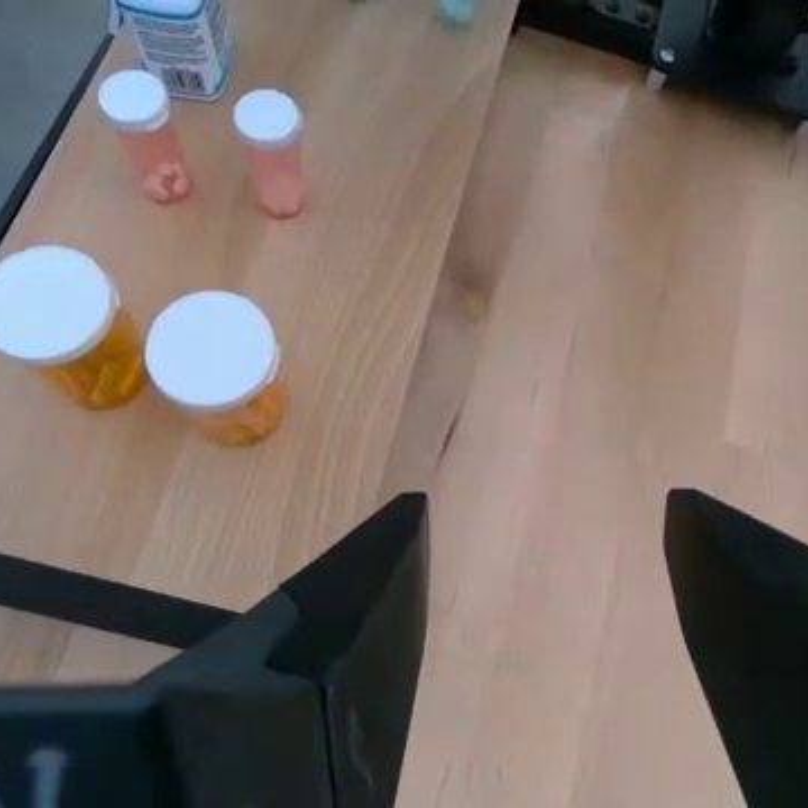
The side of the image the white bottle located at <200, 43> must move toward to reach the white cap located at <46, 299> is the left.
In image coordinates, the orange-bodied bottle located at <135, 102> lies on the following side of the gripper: left.
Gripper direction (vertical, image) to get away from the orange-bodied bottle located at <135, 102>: down.
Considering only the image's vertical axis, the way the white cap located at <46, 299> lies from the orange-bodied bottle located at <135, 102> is down.
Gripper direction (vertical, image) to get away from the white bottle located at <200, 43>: down.
